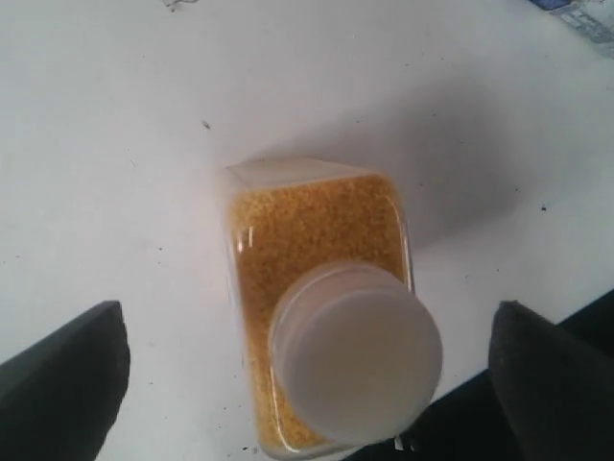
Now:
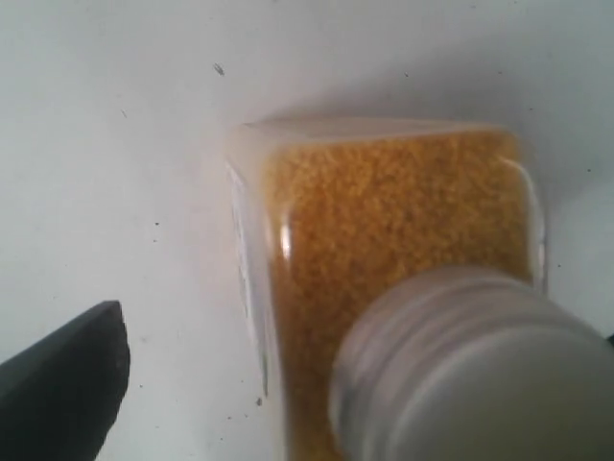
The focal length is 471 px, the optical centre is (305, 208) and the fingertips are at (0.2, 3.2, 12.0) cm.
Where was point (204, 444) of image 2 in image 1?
[205, 431]
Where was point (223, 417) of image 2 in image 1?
[219, 408]
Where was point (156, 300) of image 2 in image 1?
[159, 311]
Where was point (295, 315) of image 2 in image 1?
[252, 299]
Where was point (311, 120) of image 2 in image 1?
[270, 165]
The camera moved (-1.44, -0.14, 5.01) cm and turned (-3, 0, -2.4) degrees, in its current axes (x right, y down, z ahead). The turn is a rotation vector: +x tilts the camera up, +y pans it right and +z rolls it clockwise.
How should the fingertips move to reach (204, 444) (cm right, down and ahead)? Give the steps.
Same point in image 1: (205, 431)
Lens distortion: small
With the camera's turn undone = (205, 431) rotated by (3, 0, 2.4) degrees = (199, 397)
Disparity in y = 397 - 444 = -47 px
Pixels from centre = 397 - 208 = 189 px
Depth = (focal length * move down - pixels from centre * move ahead) / disparity = (471 * (-0.14) - 189 * 5.01) / (-47) = (-65.94 - 946.89) / (-47) = -1012.83 / (-47) = 21.5 cm
Right of the camera ~ -4.5 cm
Down from the camera ~ 10.6 cm
Offset = (right, down, depth) - fingertips = (-4.5, 10.6, 21.5) - (0.2, 3.2, 12.0) = (-4.7, 7.4, 9.5) cm
Between the fingers? no
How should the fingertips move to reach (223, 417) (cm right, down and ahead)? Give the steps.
Same point in image 1: (219, 408)
Lens distortion: small
With the camera's turn undone = (219, 408) rotated by (3, 0, 2.4) degrees = (213, 376)
Disparity in y = 376 - 417 = -41 px
Pixels from centre = 376 - 208 = 168 px
Depth = (focal length * move down - pixels from centre * move ahead) / disparity = (471 * (-0.14) - 168 * 5.01) / (-41) = (-65.94 - 841.68) / (-41) = -907.62 / (-41) = 22.1 cm
Right of the camera = (x - centre x) * depth / focal length = (223 - 305) * 22.1 / 471 = -3.8 cm
Down from the camera = (y - centre y) * depth / focal length = (417 - 208) * 22.1 / 471 = 9.8 cm
Offset = (right, down, depth) - fingertips = (-3.8, 9.8, 22.1) - (0.2, 3.2, 12.0) = (-4.0, 6.6, 10.1) cm
Between the fingers? no
